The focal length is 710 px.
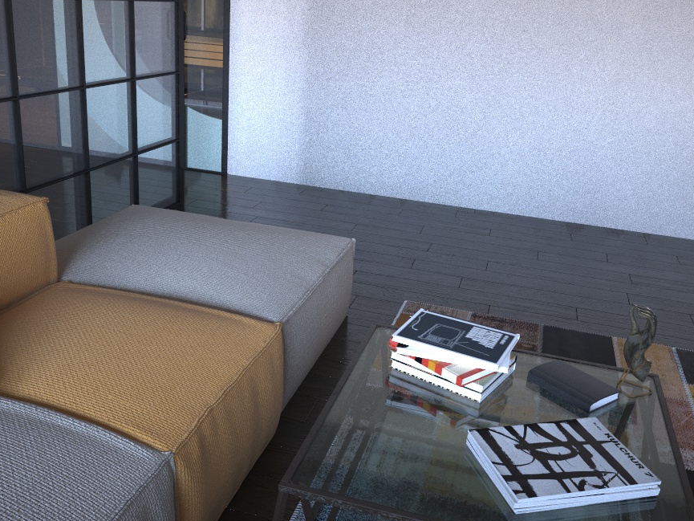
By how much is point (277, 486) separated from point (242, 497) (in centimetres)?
10

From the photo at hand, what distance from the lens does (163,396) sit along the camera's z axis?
5.33ft

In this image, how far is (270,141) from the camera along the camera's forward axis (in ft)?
16.4

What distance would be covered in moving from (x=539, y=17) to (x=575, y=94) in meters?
0.51

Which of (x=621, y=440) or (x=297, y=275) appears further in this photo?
(x=297, y=275)

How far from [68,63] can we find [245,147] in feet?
6.90

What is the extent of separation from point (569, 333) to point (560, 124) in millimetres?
1891

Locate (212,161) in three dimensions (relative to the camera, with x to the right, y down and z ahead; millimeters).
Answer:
(-987, -723, 5186)

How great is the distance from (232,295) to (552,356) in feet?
3.20

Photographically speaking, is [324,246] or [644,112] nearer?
[324,246]

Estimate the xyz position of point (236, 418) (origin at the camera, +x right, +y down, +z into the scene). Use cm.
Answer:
(-27, 39, 175)

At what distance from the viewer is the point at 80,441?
4.69 feet

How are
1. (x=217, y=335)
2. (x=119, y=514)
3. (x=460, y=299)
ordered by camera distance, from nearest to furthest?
(x=119, y=514)
(x=217, y=335)
(x=460, y=299)

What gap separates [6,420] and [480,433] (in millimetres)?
969

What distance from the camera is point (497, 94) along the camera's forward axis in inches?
176

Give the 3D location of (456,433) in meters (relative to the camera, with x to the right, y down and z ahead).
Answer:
(0.23, 0.37, 1.53)

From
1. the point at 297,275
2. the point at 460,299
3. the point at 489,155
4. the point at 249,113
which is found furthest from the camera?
the point at 249,113

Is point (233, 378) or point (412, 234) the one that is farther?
point (412, 234)

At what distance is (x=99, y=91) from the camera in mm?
3250

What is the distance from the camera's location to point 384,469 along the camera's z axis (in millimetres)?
1400

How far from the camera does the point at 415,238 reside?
13.3 feet

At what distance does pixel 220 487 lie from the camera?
1.69 meters

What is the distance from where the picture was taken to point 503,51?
4393 mm
